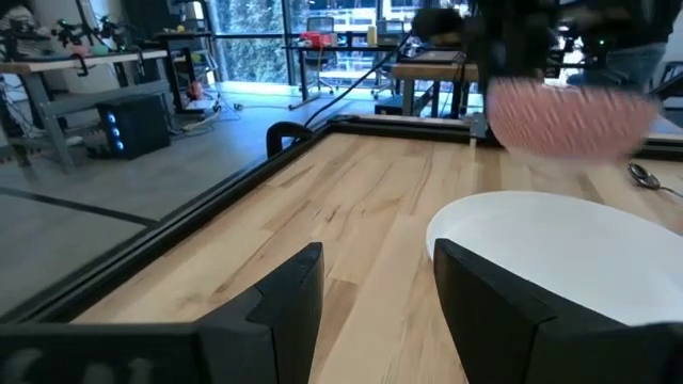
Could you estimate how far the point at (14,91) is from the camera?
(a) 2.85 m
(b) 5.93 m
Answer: (a) 2.85 m
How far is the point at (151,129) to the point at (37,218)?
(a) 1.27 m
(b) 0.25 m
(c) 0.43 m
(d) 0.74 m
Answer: (a) 1.27 m
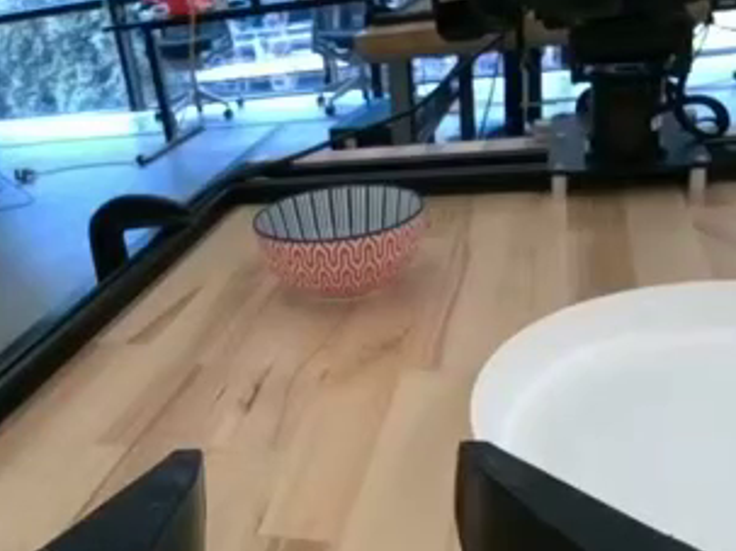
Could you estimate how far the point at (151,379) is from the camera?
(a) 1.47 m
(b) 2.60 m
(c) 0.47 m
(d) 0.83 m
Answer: (c) 0.47 m
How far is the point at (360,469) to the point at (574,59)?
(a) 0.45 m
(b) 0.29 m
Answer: (a) 0.45 m
